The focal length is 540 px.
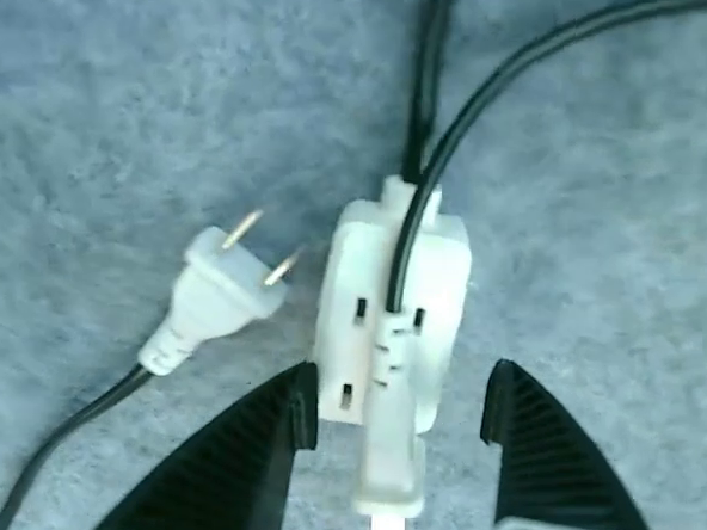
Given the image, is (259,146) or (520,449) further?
(259,146)

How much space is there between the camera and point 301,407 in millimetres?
112

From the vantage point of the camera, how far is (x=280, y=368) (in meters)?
0.150

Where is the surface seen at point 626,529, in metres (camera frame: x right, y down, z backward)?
(0.040, 0.039, -0.079)

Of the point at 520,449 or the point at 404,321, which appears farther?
the point at 404,321

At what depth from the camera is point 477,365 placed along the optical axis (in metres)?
0.145

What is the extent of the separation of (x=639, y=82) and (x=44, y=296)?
152 millimetres

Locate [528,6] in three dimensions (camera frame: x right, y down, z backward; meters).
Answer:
(0.035, -0.051, -0.107)

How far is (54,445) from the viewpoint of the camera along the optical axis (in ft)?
0.534

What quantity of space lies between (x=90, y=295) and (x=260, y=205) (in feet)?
0.177

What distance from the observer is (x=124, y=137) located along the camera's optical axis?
0.125 meters

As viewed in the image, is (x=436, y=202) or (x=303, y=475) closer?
(x=436, y=202)

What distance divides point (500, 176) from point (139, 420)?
0.408ft

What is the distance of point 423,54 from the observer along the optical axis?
111 mm

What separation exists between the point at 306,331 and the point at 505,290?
0.053 m

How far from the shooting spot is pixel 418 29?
110 millimetres

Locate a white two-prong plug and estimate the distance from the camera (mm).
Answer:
(221,288), 129 mm

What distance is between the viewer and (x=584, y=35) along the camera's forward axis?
0.341 ft
